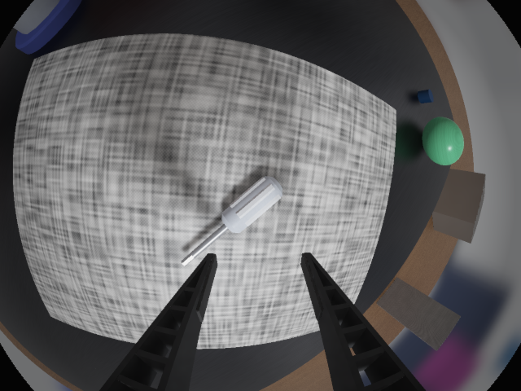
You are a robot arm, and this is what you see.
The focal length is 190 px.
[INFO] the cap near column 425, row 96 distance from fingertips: 30 centimeters
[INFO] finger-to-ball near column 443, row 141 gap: 25 centimeters
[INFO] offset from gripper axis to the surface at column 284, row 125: right by 2 centimeters; up by 7 centimeters
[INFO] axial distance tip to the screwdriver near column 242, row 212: 2 centimeters
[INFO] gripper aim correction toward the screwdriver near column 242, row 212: left by 1 centimeter; up by 2 centimeters
